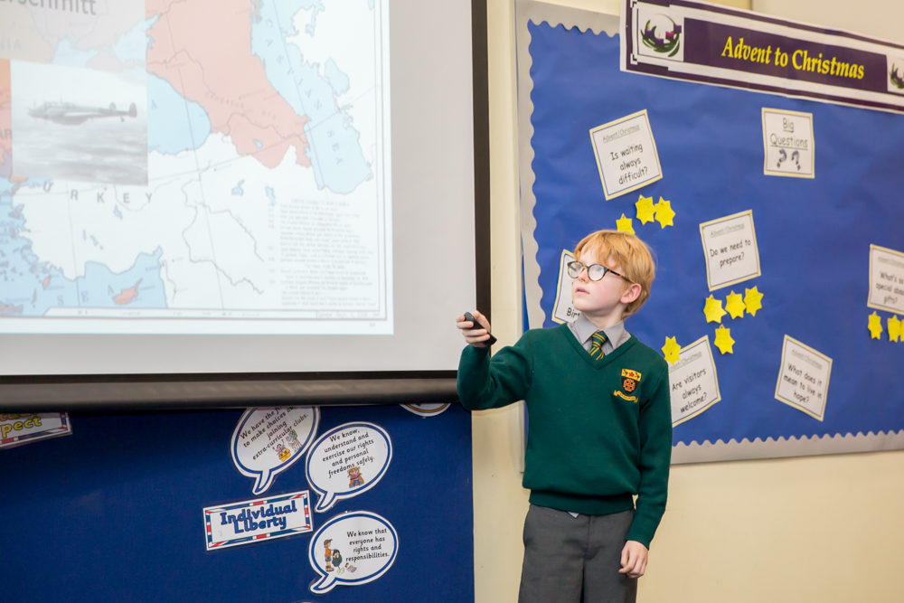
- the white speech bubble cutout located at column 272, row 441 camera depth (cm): 188
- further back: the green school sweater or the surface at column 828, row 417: surface at column 828, row 417
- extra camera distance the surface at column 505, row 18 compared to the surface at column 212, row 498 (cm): 35
